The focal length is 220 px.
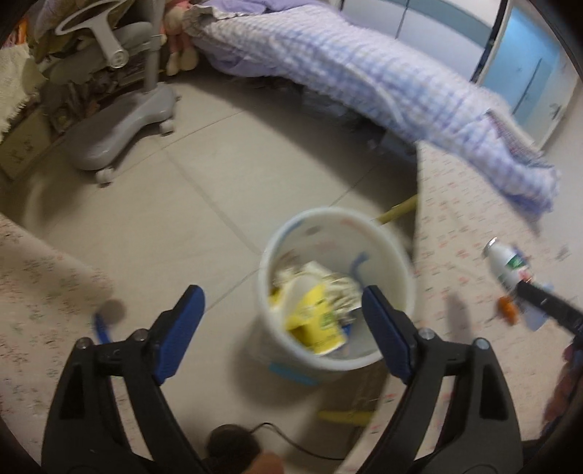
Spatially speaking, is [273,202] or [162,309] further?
[273,202]

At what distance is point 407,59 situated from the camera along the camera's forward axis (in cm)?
46.5

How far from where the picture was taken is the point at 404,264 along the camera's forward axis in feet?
0.815

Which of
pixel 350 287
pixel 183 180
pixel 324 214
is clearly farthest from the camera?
pixel 183 180

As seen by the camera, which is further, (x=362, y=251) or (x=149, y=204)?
(x=149, y=204)

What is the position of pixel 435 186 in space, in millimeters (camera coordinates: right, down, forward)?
(270, -77, 324)

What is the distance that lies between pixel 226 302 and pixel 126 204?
0.451 m

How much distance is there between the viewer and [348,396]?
1.323 feet

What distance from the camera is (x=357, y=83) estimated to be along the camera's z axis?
1.688 feet

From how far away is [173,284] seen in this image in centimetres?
49.1

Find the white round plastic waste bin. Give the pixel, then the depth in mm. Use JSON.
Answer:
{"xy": [395, 263], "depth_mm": 256}

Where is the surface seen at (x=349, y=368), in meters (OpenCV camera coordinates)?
(0.064, 0.134, 0.180)

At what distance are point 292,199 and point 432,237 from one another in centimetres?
44.8

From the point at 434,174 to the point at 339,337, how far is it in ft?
1.109

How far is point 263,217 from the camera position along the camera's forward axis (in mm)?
620

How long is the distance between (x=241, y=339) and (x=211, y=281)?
6.09 inches

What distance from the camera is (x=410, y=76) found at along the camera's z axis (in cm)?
43.1

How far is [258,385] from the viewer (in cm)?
40.1
